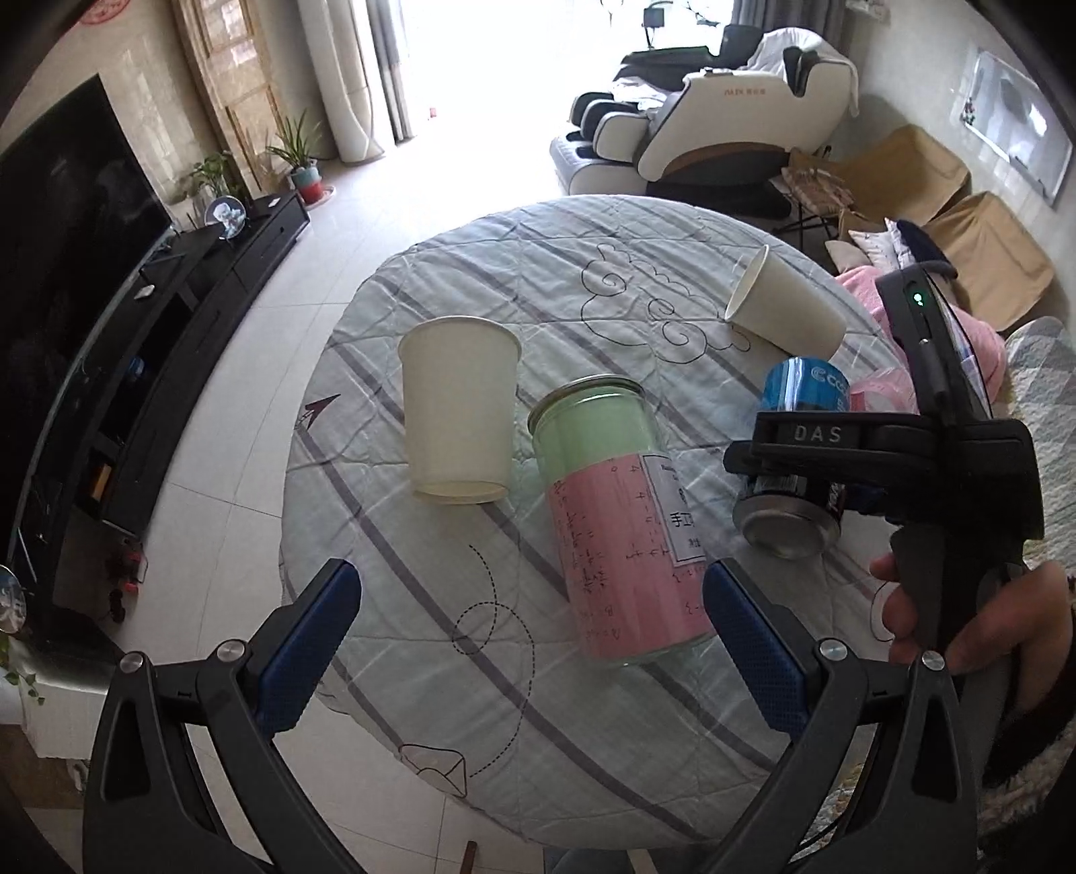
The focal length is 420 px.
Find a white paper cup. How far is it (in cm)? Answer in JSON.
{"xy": [461, 421], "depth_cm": 20.2}
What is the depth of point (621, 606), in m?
0.156
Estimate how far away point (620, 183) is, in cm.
148.0
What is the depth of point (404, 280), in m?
0.328
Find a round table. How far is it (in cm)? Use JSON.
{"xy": [471, 706], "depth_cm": 18.4}
